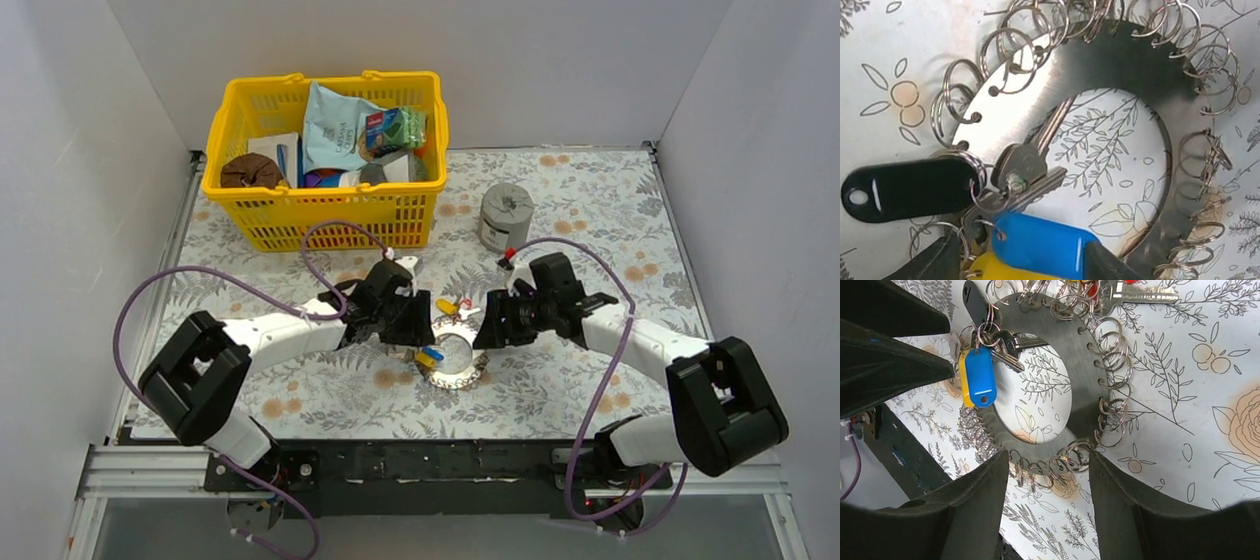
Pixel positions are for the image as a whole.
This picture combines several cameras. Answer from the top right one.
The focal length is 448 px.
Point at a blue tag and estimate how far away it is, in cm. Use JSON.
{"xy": [1042, 246], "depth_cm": 17.4}
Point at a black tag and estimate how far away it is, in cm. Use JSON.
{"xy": [907, 191], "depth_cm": 16.0}
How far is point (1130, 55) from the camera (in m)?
0.189
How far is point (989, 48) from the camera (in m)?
0.164
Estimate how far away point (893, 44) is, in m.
0.150
